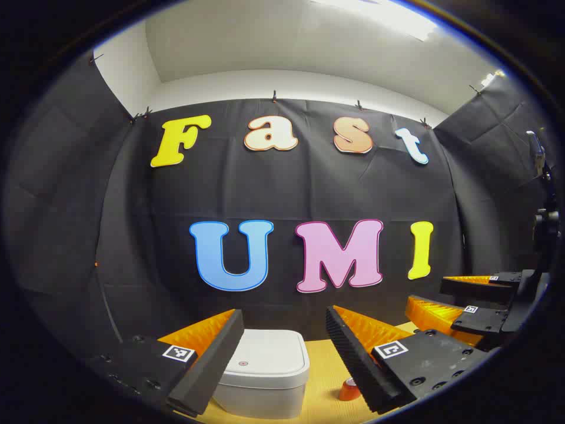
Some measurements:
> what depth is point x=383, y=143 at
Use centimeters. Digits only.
74.9
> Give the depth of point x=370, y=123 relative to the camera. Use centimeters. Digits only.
76.9
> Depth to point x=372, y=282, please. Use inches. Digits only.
25.7
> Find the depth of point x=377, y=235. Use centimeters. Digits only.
67.5
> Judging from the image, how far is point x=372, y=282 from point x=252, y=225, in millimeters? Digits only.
544
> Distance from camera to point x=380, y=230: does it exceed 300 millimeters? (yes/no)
Yes
